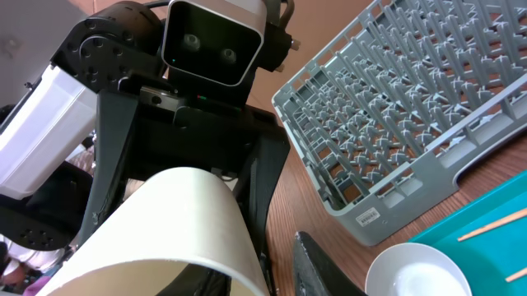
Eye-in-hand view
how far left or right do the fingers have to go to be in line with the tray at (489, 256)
right by 28.1 centimeters
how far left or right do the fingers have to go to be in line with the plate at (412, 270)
right by 21.0 centimeters
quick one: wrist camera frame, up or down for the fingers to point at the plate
down
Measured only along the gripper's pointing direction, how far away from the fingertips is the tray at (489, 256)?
approx. 17.1 centimeters
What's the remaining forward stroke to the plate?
approx. 19.3 centimeters
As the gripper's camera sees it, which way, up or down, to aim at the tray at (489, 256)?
down
